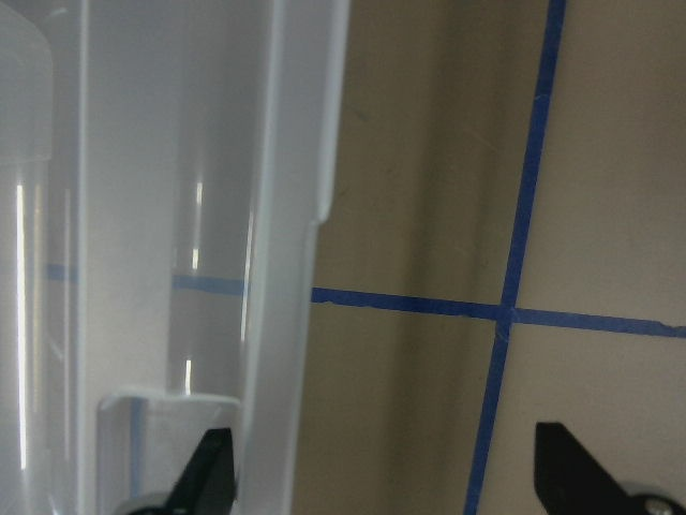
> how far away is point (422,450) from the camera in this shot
33.8 cm
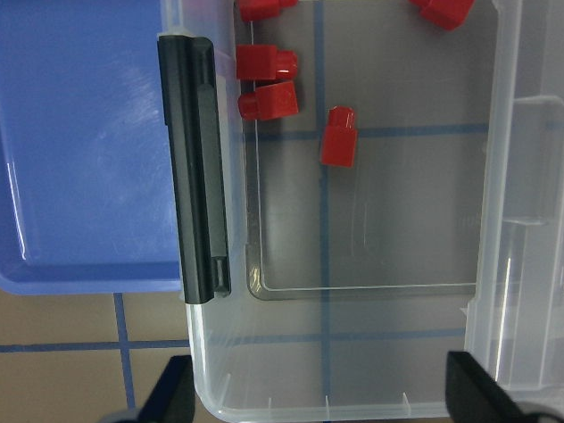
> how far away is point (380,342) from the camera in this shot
48.9 cm
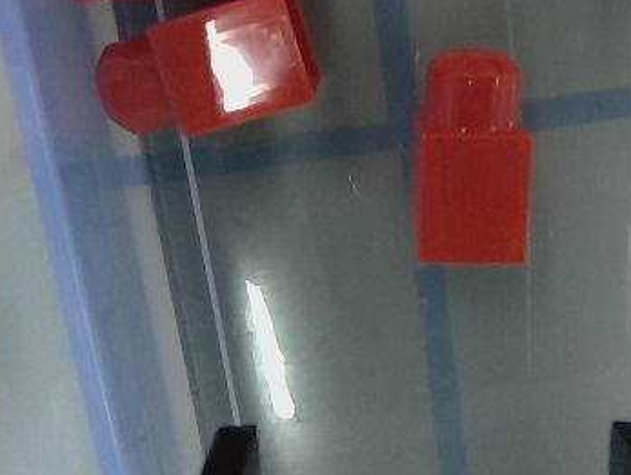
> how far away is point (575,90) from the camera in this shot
25.6 cm
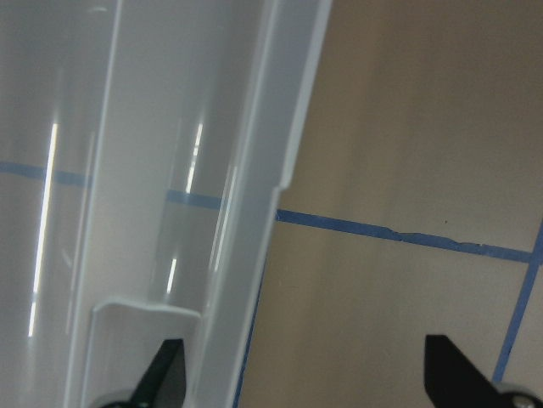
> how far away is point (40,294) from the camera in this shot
33.1 cm
